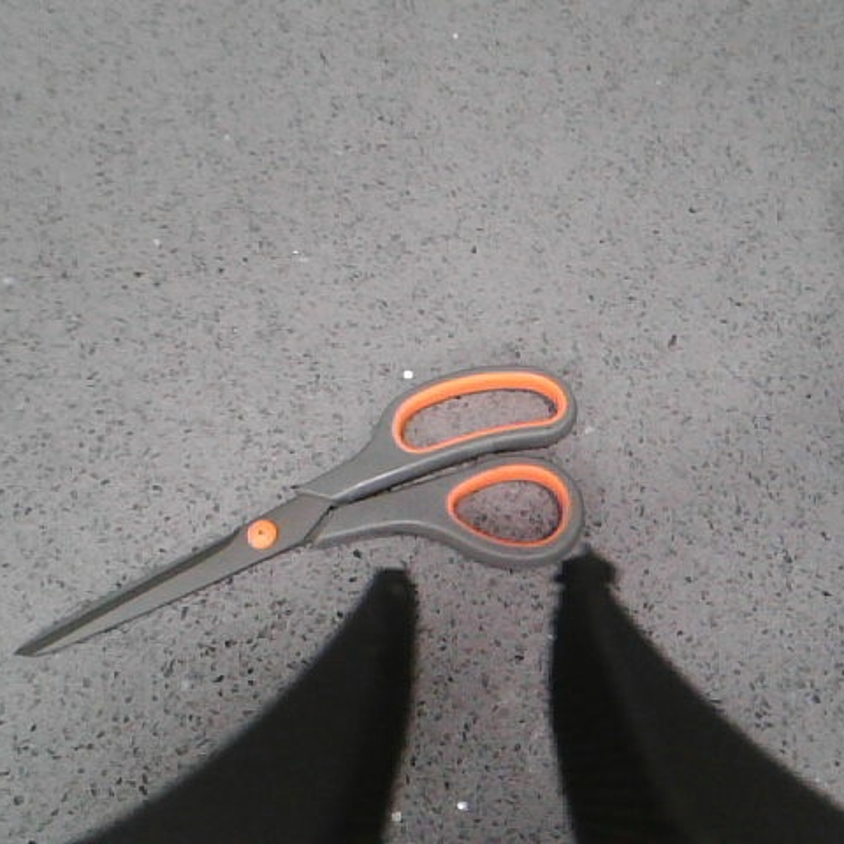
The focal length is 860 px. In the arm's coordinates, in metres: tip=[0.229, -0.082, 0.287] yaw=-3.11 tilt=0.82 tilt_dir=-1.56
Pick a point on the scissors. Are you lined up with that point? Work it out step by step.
Scissors: pixel (364, 500)
Where the gripper would land if lowered straight down: (450, 742)
Error right in the picture ≈ -0.034 m
Error up in the picture ≈ 0.078 m
Picture right, in the arm's axes = (cos(yaw), sin(yaw)) = (cos(-3.11), sin(-3.11)) = (-1.000, -0.032)
Picture up, in the arm's axes = (-sin(yaw), cos(yaw)) = (0.032, -1.000)
Move = error right × picture right + error up × picture up = -0.034 × (-1.000, -0.032) + 0.078 × (0.032, -1.000) = (0.036, -0.077) m
Goal = tip + move = (0.229, -0.082) + (0.036, -0.077) = (0.265, -0.159) m
Length of the move = √(0.036² + (-0.077)²) = 0.085 m
Lined up (within 0.02 m)? 0.085 ≥ 0.02, so no
